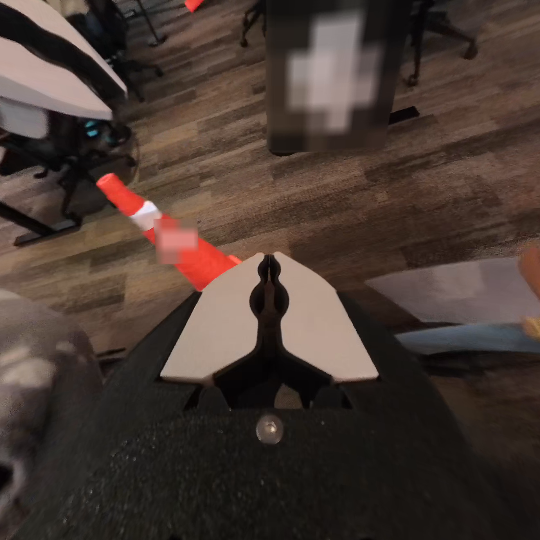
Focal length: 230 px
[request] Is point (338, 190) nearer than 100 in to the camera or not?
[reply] yes
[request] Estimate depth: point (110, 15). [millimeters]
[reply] approximately 1869 mm
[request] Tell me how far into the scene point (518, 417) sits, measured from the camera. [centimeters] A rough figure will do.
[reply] approximately 76 cm
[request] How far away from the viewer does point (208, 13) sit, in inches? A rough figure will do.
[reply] approximately 104 in
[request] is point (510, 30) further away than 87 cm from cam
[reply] yes
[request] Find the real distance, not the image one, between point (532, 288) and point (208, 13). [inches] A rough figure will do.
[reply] approximately 156 in
